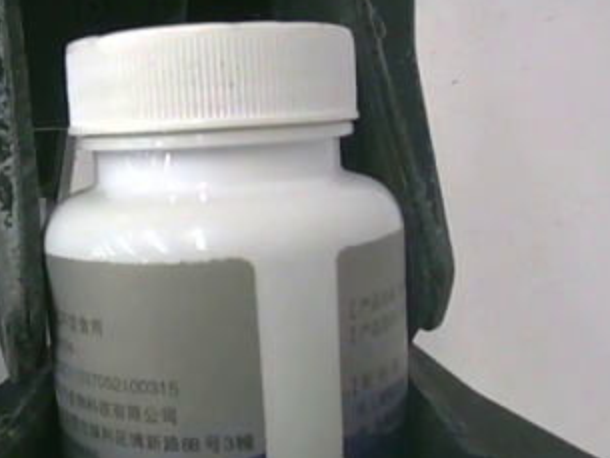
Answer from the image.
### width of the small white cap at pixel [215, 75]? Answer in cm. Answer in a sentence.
To grasp the small white cap at pixel [215, 75], the gripper must open about 1.2cm.

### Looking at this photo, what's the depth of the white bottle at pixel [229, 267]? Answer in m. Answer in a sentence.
From the viewpoint of this photo, the white bottle at pixel [229, 267] is 0.086m away.

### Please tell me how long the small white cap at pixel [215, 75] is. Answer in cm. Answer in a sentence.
The estimate for the length of the small white cap at pixel [215, 75] is 3.6cm.

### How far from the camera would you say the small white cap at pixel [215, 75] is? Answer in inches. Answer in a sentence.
The depth of the small white cap at pixel [215, 75] is 3.4in.

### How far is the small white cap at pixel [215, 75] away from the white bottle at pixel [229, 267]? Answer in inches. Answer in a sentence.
The 3D distance between the small white cap at pixel [215, 75] and the white bottle at pixel [229, 267] comes to 0.8in.

